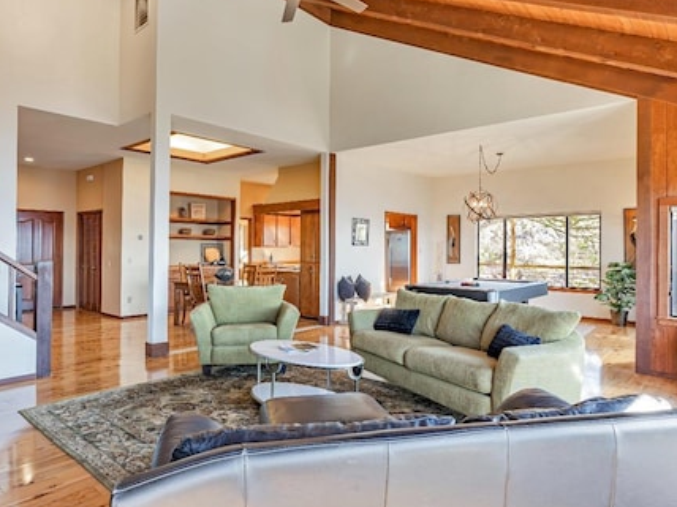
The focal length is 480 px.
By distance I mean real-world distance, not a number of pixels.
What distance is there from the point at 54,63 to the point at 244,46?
2.37 m

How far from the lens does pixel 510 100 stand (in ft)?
19.0

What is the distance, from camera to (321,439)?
1241mm

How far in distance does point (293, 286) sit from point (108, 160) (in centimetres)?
397

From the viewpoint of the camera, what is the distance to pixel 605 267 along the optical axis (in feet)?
27.1

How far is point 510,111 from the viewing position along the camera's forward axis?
19.0ft

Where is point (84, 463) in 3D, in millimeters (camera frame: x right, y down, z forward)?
(-1498, 1234, 2771)

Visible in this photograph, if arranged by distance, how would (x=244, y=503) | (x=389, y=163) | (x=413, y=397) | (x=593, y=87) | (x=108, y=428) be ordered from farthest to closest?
(x=389, y=163) → (x=593, y=87) → (x=413, y=397) → (x=108, y=428) → (x=244, y=503)

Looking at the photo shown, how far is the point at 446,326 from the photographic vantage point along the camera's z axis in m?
4.40

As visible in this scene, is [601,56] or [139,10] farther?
[139,10]

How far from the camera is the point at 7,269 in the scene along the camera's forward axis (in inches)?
206

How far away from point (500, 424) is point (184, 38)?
571cm

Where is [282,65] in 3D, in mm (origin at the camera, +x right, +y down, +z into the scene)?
(-841, -2789, 6907)

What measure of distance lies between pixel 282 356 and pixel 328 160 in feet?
15.3

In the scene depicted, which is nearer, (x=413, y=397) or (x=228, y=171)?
(x=413, y=397)

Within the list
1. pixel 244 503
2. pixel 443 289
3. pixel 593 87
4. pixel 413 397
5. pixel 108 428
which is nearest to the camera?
pixel 244 503

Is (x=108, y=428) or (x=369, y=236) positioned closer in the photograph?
(x=108, y=428)

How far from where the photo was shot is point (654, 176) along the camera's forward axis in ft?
16.2

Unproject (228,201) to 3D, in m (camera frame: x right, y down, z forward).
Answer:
(-2.31, -1.10, 9.78)

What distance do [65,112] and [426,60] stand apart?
4.69 m

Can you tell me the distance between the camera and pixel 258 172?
9726mm

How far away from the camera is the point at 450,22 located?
16.9 feet

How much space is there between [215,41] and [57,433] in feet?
15.9
